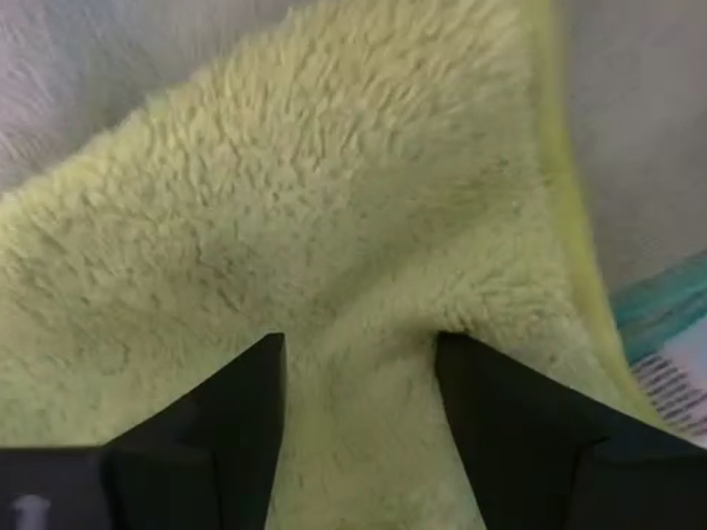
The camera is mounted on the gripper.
Q: Looking at this photo, what's the depth of the spot at x=585, y=480? Give it in cm. Digits only.
A: 5.9
Q: Tell me how far into the scene the spot at x=700, y=379 sits, measured from the camera. Give it in cm. Digits only.
A: 11.3
Q: Along the viewing direction, how far away is the spot at x=517, y=329? Give it in cm. Digits only.
A: 10.1
